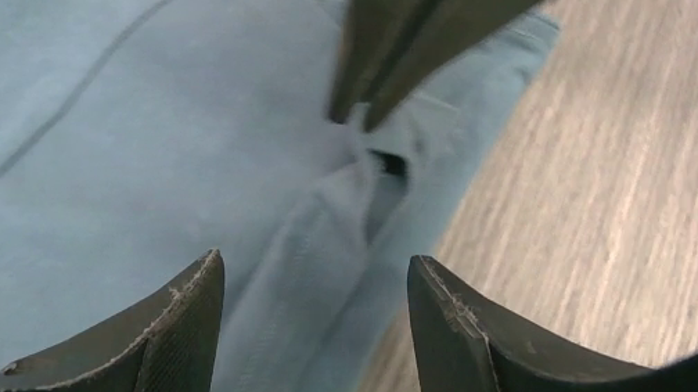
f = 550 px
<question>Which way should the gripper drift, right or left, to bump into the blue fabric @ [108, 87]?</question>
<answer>left</answer>
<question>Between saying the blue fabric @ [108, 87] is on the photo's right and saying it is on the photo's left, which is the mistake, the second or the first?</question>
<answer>the first</answer>
